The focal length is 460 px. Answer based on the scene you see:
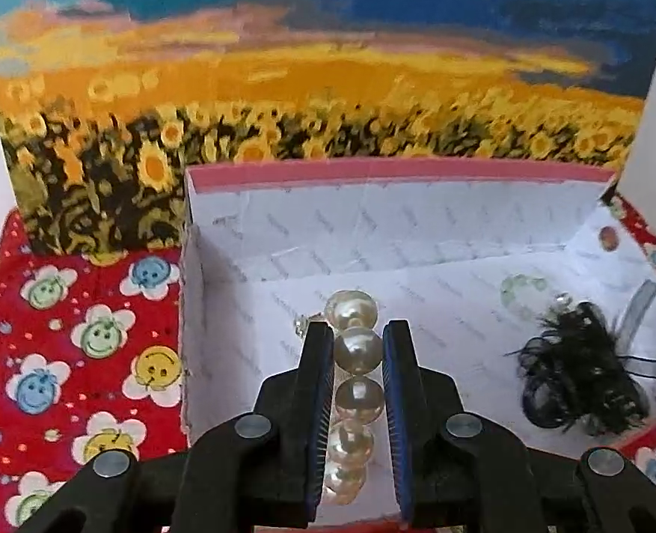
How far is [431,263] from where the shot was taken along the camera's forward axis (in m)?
0.313

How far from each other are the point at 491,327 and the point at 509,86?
16.3 centimetres

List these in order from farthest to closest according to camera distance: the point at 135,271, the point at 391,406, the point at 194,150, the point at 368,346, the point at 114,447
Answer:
1. the point at 135,271
2. the point at 194,150
3. the point at 114,447
4. the point at 368,346
5. the point at 391,406

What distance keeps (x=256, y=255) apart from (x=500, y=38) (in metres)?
0.209

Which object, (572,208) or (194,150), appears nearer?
(194,150)

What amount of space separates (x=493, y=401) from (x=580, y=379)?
2.00 inches

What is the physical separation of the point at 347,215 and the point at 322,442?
0.191 metres

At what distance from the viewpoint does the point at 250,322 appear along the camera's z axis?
267 mm

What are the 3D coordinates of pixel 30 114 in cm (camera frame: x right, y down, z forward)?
(-18.0, -8.4, 22.4)

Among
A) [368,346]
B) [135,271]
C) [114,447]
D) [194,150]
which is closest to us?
[368,346]

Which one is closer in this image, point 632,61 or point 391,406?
point 391,406

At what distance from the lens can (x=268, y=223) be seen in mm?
258

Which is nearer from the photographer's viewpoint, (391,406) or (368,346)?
(391,406)

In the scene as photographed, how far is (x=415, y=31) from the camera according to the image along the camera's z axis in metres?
0.247

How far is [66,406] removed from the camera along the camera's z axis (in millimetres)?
214

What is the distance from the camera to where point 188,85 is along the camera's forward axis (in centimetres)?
24.0

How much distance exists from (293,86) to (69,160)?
0.482ft

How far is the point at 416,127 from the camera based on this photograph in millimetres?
290

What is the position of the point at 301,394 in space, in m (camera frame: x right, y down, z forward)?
(-0.006, 0.027, 0.095)

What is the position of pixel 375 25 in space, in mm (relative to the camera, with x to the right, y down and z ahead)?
(26, -138, 240)

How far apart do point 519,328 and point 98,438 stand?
25.5cm

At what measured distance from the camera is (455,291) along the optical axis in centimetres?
29.6

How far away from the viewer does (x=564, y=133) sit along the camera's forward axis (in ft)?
1.045
